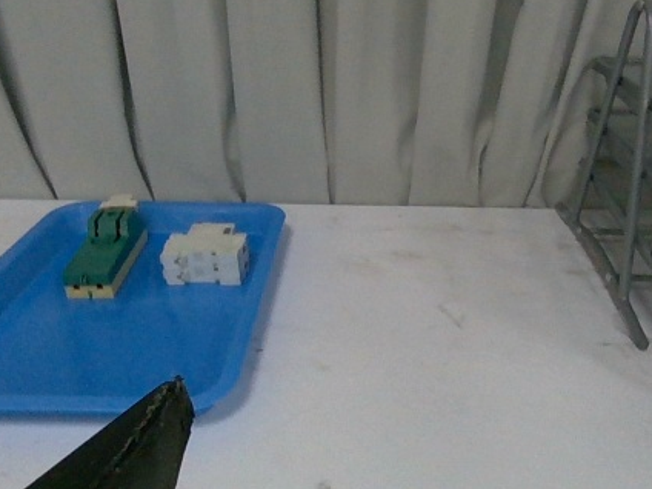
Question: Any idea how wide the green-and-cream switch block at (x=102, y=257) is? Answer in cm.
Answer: 5 centimetres

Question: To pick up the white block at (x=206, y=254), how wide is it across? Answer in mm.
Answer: 80 millimetres

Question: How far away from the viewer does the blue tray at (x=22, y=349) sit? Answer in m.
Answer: 0.51 metres

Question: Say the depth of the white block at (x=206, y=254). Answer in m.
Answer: 0.58 metres

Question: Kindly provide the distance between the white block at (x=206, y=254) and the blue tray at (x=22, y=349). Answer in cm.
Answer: 17 centimetres

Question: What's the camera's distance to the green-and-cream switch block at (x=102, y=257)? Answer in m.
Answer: 0.58 metres

